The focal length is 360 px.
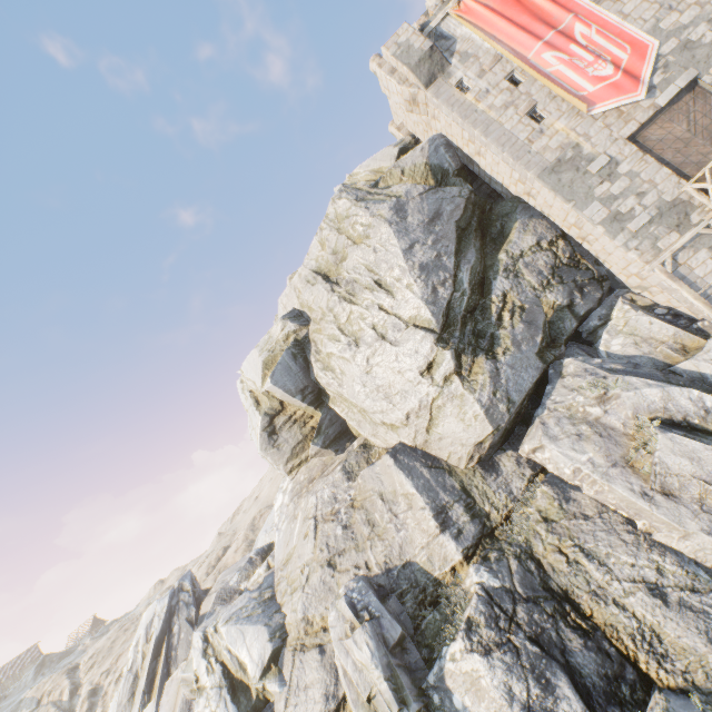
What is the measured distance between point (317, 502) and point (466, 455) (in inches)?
301

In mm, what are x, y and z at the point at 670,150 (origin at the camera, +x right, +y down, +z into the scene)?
(11587, -7567, 13125)

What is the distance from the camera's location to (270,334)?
21219mm

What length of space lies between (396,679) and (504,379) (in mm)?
9876

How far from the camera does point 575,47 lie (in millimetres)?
13984

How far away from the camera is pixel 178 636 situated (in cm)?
1847

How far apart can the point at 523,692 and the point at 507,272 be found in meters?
13.5

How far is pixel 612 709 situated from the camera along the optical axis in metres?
8.27

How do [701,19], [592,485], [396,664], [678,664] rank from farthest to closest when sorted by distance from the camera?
[701,19] > [592,485] > [396,664] > [678,664]

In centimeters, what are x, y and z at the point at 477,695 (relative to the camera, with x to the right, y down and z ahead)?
(316, 882, 924)

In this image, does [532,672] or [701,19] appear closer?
[532,672]

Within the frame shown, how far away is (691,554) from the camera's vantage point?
374 inches

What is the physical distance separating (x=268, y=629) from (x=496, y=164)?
21.7 metres

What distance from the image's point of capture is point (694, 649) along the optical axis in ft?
27.5

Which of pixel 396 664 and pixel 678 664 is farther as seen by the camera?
pixel 396 664

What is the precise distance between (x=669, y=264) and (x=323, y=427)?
1618 cm

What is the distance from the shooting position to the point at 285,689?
1237 centimetres

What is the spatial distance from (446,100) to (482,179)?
13.1 ft

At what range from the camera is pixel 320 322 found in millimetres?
19312

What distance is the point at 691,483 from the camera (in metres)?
9.82

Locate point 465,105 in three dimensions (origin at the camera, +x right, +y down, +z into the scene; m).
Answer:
(4.72, -10.81, 15.34)

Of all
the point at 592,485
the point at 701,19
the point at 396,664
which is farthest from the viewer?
the point at 701,19

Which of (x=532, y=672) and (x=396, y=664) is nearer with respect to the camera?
(x=532, y=672)
